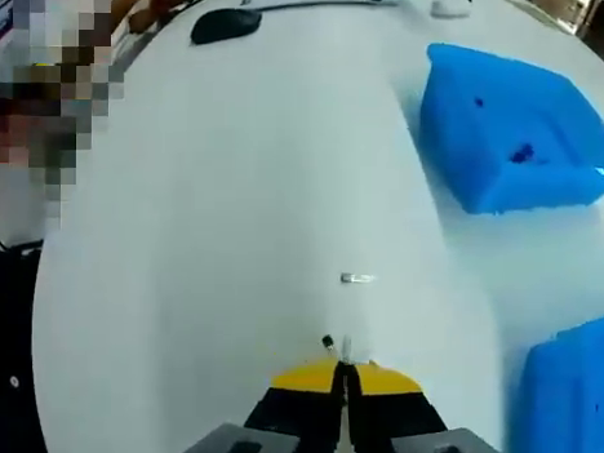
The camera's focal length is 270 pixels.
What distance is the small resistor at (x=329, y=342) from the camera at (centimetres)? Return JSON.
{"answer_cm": 12.2}
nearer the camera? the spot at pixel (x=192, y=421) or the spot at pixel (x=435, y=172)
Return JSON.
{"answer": "spot at pixel (x=192, y=421)"}
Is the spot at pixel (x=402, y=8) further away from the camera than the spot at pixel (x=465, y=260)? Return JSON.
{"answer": true}
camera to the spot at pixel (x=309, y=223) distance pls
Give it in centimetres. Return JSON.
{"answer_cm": 15.1}
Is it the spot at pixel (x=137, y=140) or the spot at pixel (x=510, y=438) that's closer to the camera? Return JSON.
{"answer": "spot at pixel (x=510, y=438)"}
